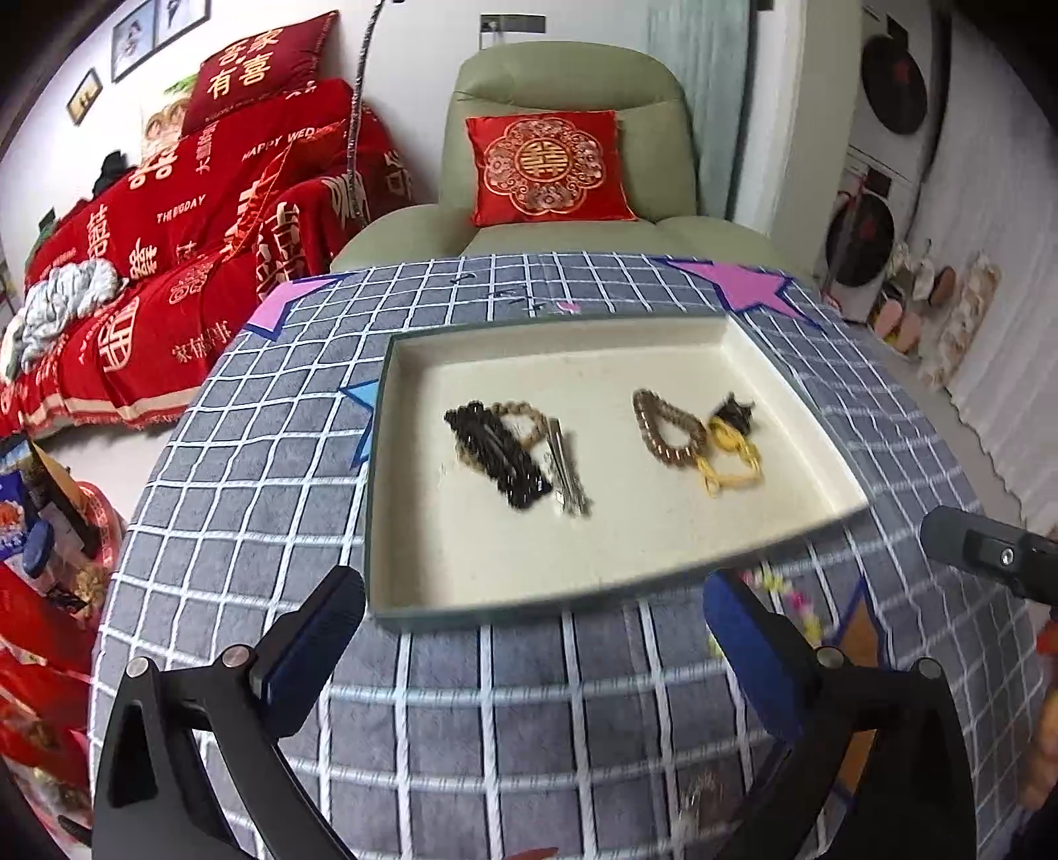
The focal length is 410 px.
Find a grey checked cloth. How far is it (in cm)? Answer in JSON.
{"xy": [570, 733], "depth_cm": 14.9}
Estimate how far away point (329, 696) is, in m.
0.15
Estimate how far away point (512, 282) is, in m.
0.42
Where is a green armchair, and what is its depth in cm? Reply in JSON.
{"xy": [659, 120], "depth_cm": 89.8}
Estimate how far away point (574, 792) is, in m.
0.13
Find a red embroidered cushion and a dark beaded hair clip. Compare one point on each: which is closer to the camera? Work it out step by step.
Red embroidered cushion: pixel (541, 165), depth ≈ 84.8 cm
Dark beaded hair clip: pixel (475, 425), depth ≈ 25.0 cm
Comparison: 25.0 < 84.8
Closer: dark beaded hair clip
